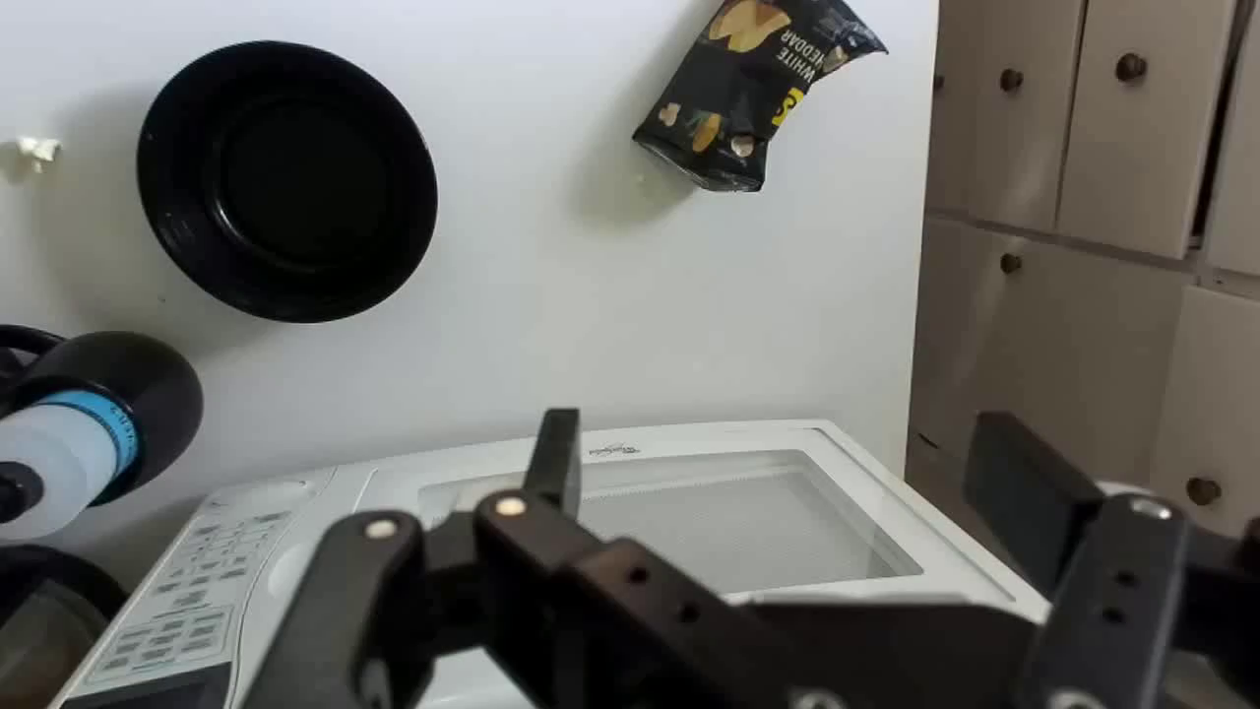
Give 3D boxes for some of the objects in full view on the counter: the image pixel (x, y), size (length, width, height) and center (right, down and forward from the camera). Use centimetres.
black bowl: [286, 181]; [17.7, 17.4, 6.0]; [-22.6, -11.6, 49.9] cm

